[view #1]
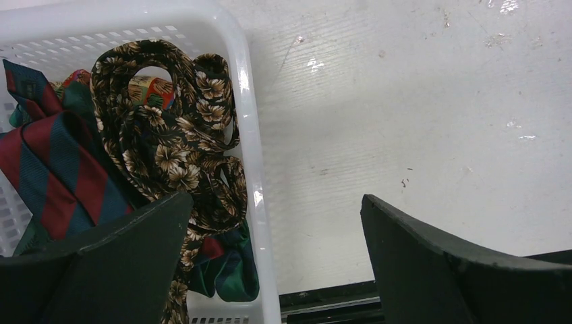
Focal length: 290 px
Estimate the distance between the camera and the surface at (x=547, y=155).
Roughly 28.2 cm.
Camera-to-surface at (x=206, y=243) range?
Roughly 30.4 cm.
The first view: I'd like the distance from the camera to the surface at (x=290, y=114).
Roughly 29.6 cm.
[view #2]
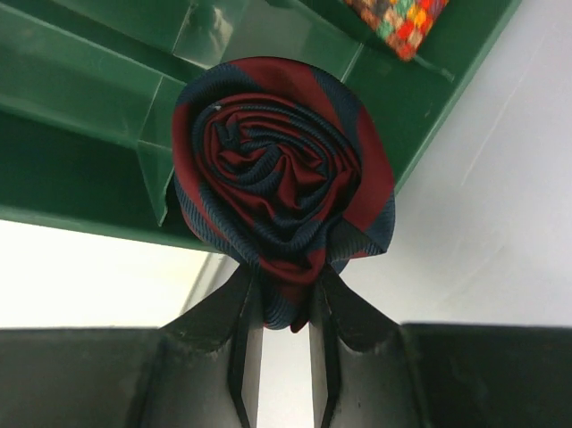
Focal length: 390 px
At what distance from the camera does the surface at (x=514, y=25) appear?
Roughly 18.8 cm.
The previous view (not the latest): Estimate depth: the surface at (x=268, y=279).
Roughly 22.7 cm.
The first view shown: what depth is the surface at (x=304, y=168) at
Roughly 30.9 cm.
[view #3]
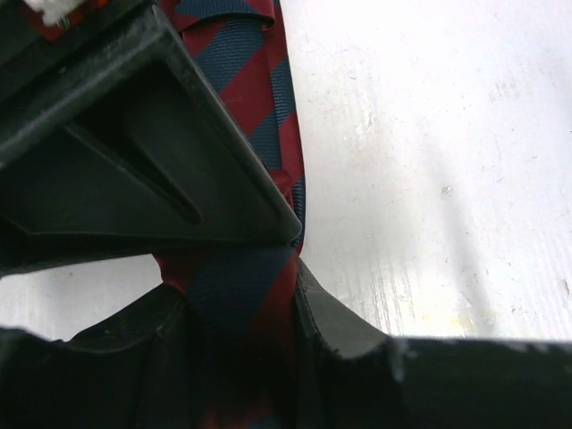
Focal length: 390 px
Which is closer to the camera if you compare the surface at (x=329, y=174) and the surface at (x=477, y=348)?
The surface at (x=477, y=348).
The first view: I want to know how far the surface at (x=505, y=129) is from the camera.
Roughly 28.0 cm.
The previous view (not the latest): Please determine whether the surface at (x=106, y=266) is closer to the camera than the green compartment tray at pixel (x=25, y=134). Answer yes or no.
No.
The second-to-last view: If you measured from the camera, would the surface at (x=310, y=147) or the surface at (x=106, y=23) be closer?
The surface at (x=310, y=147).
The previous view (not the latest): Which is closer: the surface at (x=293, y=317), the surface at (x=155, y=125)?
The surface at (x=293, y=317).
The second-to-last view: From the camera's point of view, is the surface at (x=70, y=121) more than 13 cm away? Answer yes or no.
Yes.
